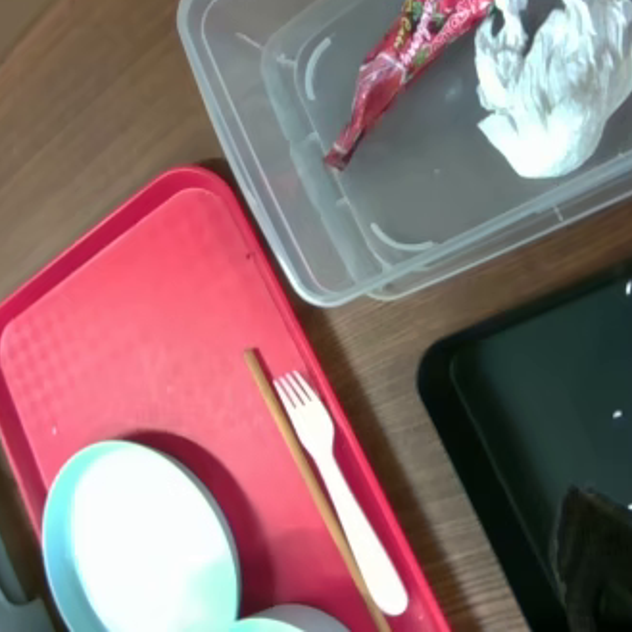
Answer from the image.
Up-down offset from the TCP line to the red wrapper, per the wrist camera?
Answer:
up 2.8 inches
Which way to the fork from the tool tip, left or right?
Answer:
right
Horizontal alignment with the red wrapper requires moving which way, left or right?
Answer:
right
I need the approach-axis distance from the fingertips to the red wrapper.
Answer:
12.0 inches
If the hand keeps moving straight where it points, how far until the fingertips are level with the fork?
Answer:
10.5 inches
